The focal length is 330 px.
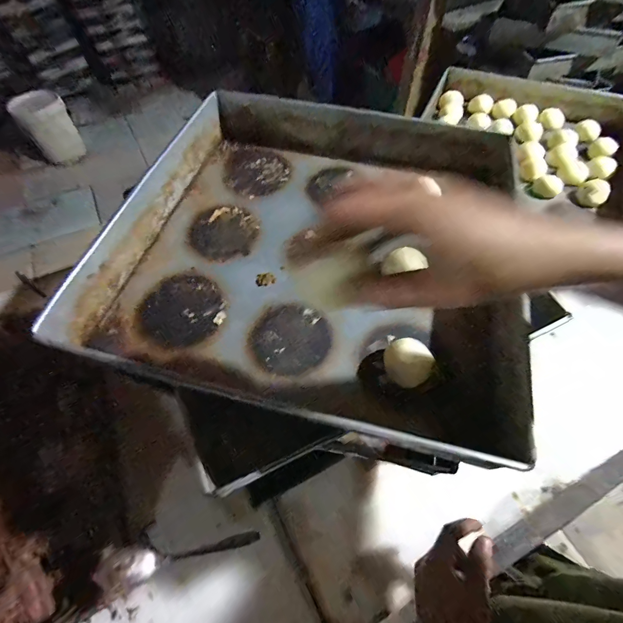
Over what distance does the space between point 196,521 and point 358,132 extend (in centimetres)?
57.2

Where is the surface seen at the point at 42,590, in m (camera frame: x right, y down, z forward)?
(-0.312, 0.324, 0.379)

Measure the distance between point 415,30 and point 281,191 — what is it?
1.64 metres

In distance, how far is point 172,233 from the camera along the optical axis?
0.40 meters

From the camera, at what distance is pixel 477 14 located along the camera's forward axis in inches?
56.29

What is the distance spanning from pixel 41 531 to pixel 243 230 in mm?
443

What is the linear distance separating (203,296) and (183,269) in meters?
0.04

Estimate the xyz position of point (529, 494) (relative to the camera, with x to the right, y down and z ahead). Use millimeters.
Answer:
(297, 249, 444)

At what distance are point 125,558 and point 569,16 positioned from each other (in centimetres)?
186.9

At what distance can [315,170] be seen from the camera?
0.47 metres

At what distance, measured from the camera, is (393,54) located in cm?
176.4

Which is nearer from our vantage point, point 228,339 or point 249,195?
point 228,339

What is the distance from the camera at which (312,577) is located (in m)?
0.40

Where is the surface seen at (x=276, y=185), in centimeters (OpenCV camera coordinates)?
(-4.8, -17.3, 44.8)

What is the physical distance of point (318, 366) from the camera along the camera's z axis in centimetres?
32.3

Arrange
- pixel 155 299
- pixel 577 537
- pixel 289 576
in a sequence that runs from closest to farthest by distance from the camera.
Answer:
pixel 155 299
pixel 289 576
pixel 577 537

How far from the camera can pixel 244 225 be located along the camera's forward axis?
1.355 feet

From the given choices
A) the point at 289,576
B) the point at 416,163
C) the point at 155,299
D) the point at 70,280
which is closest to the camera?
the point at 70,280

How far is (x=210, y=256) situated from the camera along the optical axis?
1.268 ft

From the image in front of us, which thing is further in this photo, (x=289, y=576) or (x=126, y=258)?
(x=289, y=576)

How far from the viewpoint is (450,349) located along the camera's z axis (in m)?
0.32

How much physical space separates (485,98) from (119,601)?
43.23 inches

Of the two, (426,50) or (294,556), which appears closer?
(294,556)
